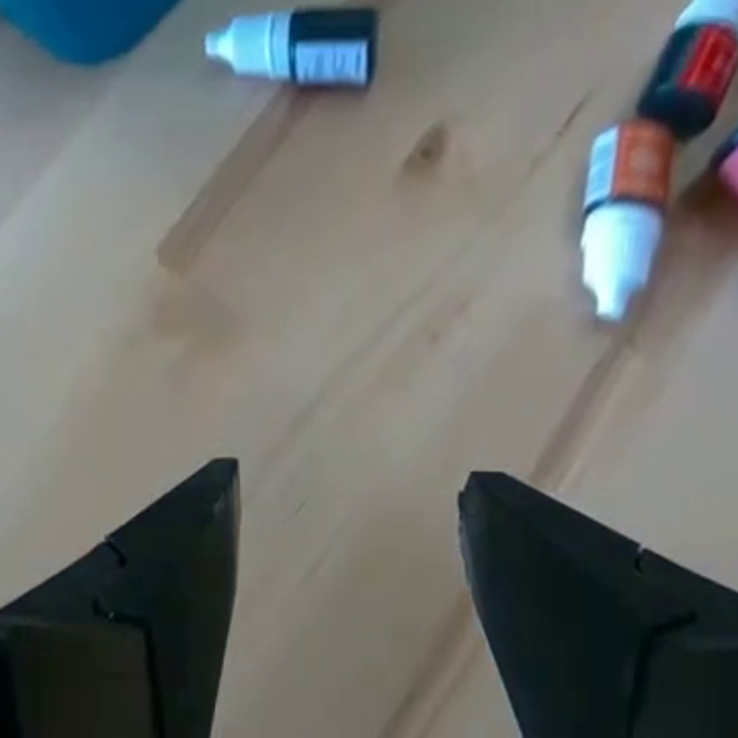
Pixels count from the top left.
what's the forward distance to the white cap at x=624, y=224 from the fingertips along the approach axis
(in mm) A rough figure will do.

64 millimeters.

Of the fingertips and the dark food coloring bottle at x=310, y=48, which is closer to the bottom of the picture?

The fingertips.

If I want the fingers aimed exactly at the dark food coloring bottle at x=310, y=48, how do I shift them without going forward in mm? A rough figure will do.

Left 6 millimeters; up 78 millimeters.

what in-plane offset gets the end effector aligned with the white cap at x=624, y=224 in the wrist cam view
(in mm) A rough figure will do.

Right 68 millimeters; up 36 millimeters.

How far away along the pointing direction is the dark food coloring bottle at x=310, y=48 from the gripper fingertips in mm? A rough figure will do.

101 millimeters.

